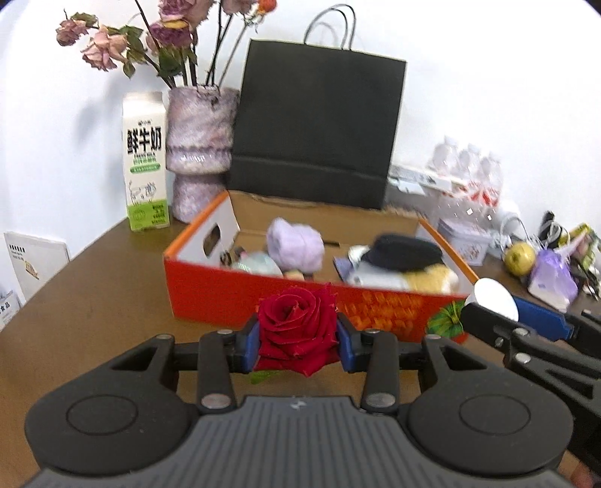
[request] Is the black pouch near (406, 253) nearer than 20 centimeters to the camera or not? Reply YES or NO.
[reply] NO
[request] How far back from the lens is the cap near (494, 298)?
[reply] It's 14.8 centimeters away.
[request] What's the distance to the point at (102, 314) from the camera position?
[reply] Roughly 24.4 centimeters from the viewpoint.
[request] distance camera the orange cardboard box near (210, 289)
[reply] About 24.1 centimeters from the camera.
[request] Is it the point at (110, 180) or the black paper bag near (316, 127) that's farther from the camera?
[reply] The point at (110, 180) is further away.
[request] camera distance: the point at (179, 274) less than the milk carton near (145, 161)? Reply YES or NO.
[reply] YES
